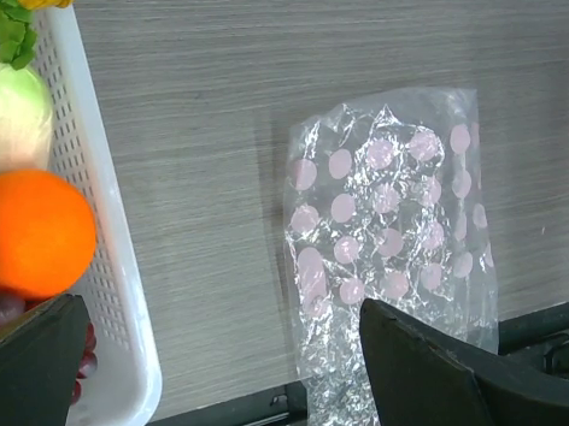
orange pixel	(25, 231)
